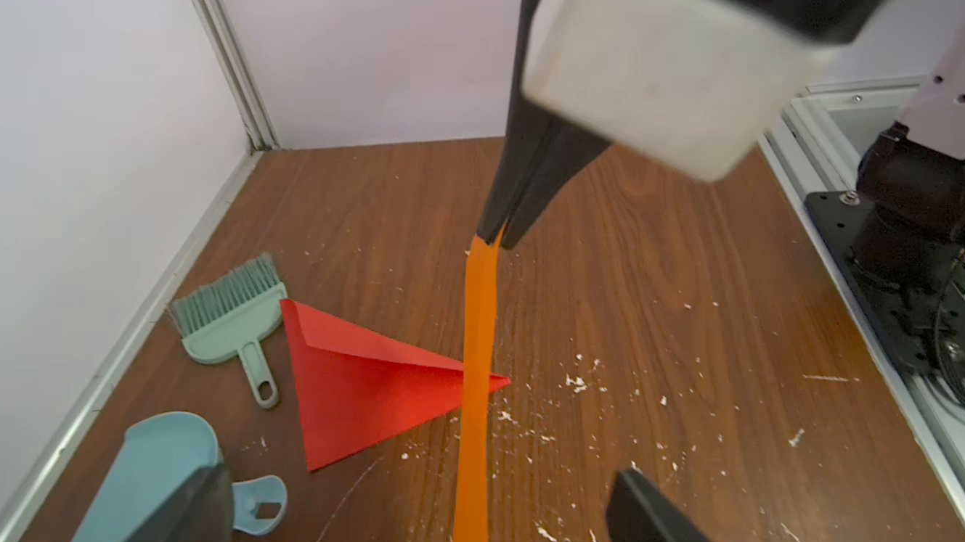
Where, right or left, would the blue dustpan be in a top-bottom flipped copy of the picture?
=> left
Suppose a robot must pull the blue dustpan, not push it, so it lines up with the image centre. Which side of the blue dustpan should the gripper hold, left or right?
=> right
